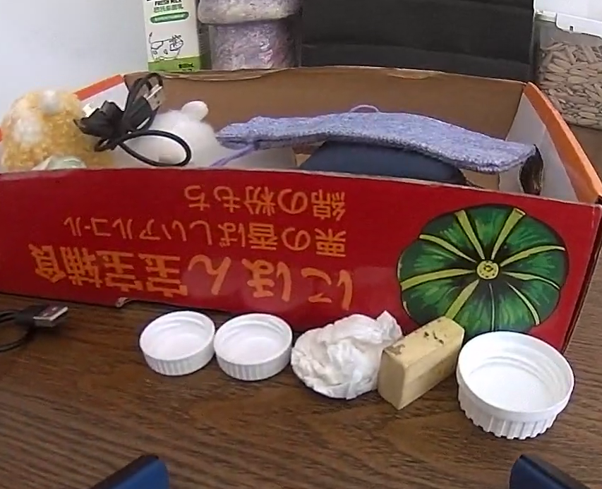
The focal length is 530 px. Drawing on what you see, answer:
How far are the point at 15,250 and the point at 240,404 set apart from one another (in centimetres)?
14.2

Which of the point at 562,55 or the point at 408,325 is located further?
the point at 562,55

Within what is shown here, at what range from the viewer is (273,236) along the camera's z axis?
7.53 inches

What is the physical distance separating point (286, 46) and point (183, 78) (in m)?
0.26

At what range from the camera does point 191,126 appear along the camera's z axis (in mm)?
310

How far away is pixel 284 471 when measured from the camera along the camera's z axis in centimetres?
15.4

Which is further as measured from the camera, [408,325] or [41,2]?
[41,2]

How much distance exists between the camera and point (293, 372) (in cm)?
19.4

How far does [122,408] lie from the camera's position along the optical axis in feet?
0.59

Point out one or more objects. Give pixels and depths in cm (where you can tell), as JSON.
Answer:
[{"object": "yellow plush", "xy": [41, 128], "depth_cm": 25.4}, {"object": "black cable", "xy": [2, 326]}, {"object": "red cardboard box", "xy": [263, 252], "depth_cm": 19.6}, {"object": "white caps", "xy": [176, 343], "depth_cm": 20.0}]

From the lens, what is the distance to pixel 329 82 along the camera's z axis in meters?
0.39

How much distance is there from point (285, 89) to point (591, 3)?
44.6 centimetres

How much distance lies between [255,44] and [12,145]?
0.42 meters

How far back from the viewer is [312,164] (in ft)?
0.74

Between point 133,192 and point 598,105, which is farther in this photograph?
point 598,105

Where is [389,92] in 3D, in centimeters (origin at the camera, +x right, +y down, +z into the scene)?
(6.4, -11.5, 37.7)

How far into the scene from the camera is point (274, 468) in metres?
0.15

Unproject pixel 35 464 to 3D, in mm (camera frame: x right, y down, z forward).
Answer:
(-96, 73, 157)
